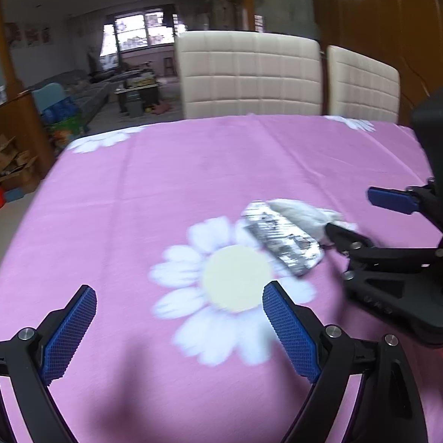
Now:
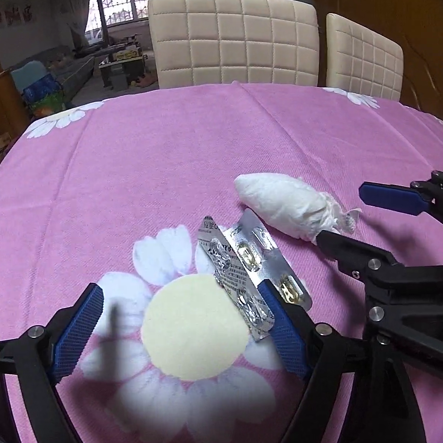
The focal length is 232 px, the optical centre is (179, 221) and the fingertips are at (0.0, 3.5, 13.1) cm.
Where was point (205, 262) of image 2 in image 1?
[244, 237]
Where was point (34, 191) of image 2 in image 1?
[96, 193]
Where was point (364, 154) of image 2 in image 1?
[355, 169]
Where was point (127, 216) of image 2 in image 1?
[186, 210]
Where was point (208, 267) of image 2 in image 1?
[248, 240]
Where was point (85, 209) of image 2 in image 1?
[148, 205]
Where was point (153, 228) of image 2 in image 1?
[205, 217]
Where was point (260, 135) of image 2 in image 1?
[273, 157]
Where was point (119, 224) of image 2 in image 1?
[180, 215]
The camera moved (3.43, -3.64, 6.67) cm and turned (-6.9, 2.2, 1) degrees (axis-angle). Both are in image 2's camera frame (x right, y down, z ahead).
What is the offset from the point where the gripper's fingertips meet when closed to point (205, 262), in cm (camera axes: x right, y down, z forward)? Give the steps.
Match in image 1: (244, 237)
Lens distortion: small
With the camera's turn undone = (244, 237) rotated by (6.9, -2.2, -1) degrees = (234, 208)
Parallax in y = 208 - 262 = -54 px
Pixels from centre = 208 - 221 = -13 px
Depth = (focal length × move down - pixels from centre × move ahead) / parallax = (232 × (-3.64) - (-13) × 6.67) / (-54) = (-844.48 - (-86.71)) / (-54) = -757.77 / (-54) = 14.0 cm
Right of the camera = (x - centre x) × depth / focal length = (205 - 179) × 14.0 / 232 = 1.6 cm
Down from the camera = (y - centre y) × depth / focal length = (262 - 221) × 14.0 / 232 = 2.5 cm
From the fingertips = (right, down, depth) - fingertips = (1.6, 2.5, 14.0) - (0.0, 3.5, 13.1) = (1.6, -1.0, 0.9) cm
Would the fingertips close on that exact spot? maybe
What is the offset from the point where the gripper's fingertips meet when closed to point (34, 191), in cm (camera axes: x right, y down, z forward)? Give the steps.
Match in image 1: (96, 193)
Lens distortion: too large to triangulate
Depth ≈ 20.7 cm
Right of the camera ≈ -15.1 cm
Down from the camera ≈ -3.1 cm
From the fingertips = (right, down, depth) - fingertips = (-15.1, -3.1, 20.7) - (0.0, 3.5, 13.1) = (-15.1, -6.6, 7.6) cm
Would the fingertips close on that exact spot? no
